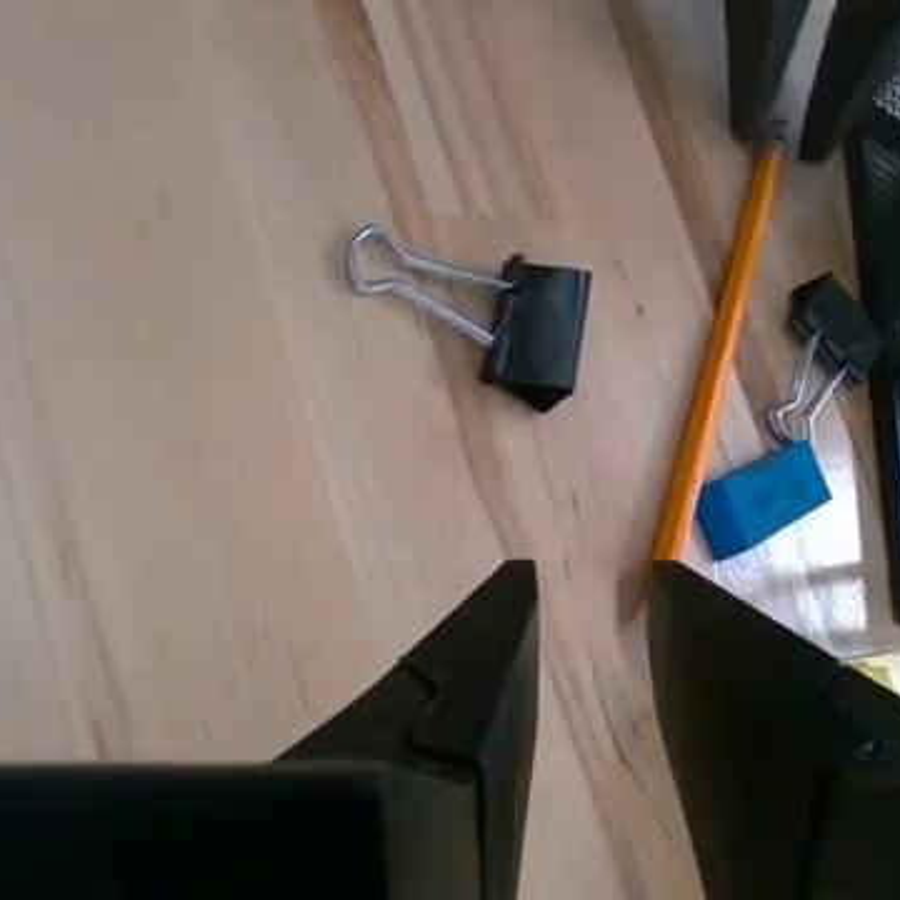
Looking at the image, how far left or right of the fingertips is the pencil at (x=718, y=351)? Spell it out.

Four centimetres to the right.

Would moving the gripper 7 centimetres in its pointing direction leave it still before the pencil at (x=718, y=351)? (Y/N)

Y.

